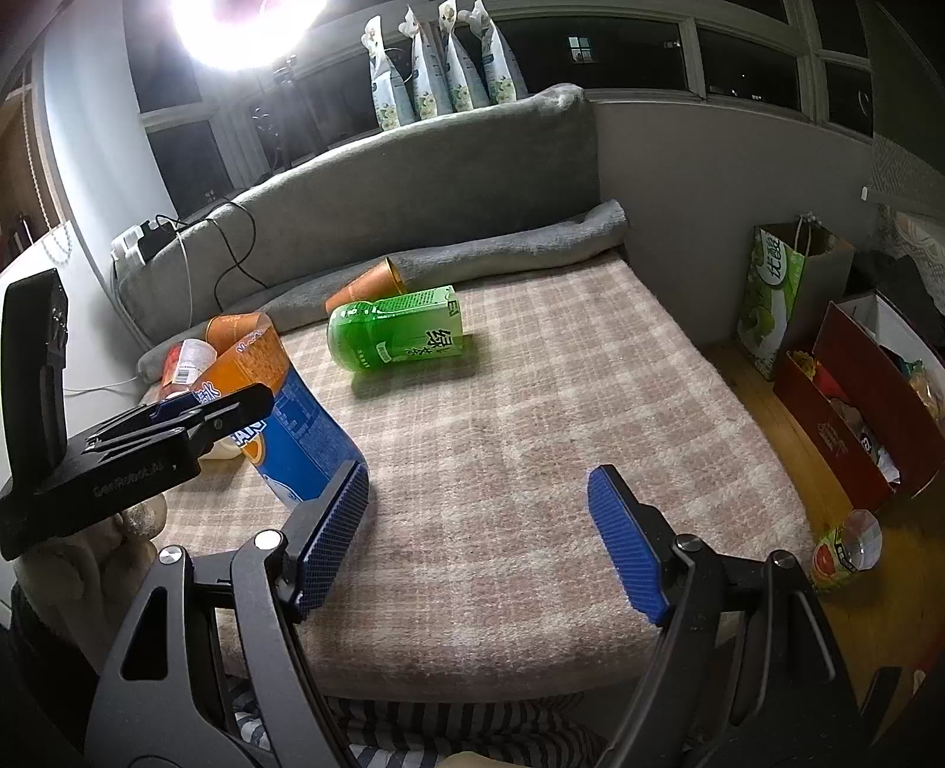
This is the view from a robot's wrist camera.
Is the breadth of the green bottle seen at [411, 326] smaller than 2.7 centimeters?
no
